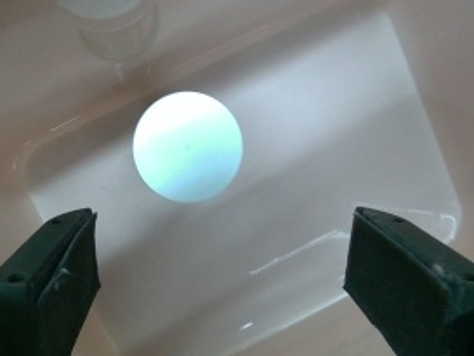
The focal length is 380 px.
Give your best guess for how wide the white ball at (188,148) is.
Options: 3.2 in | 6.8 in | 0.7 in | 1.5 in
1.5 in
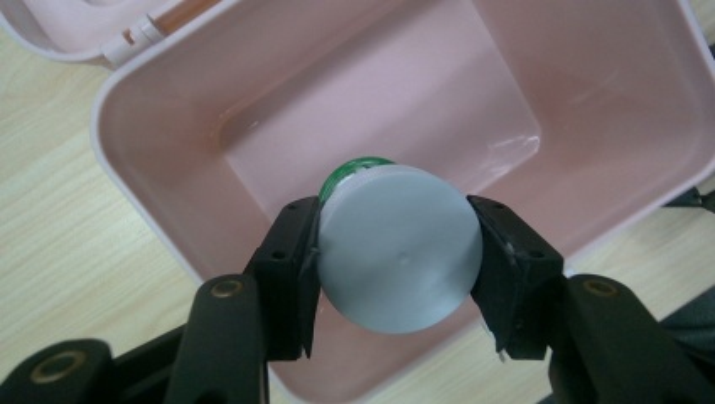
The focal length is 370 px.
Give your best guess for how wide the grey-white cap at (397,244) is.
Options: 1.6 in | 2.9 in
1.6 in
